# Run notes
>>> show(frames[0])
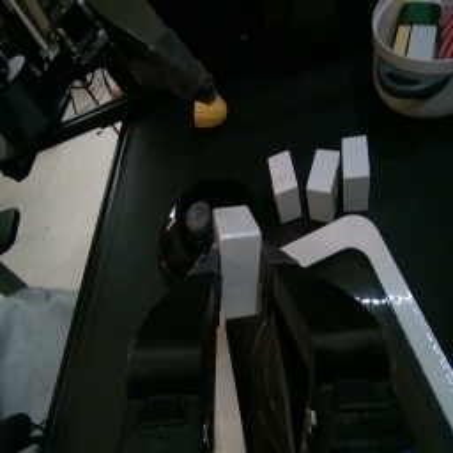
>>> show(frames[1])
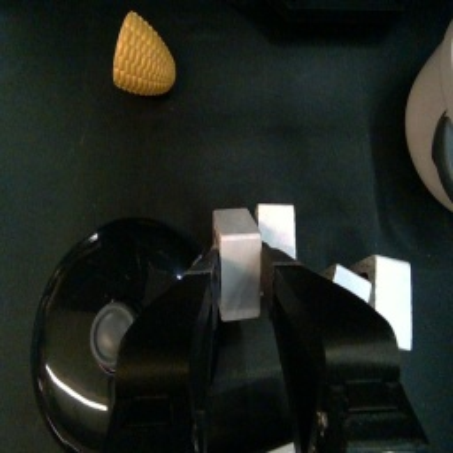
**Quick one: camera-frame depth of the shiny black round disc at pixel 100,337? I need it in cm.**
14.7

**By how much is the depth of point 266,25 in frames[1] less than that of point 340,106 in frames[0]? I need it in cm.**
8.6

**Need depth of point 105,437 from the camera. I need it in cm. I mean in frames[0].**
23.5

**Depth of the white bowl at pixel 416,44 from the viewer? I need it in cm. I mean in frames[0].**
26.8

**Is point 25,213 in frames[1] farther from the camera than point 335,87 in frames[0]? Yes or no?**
no

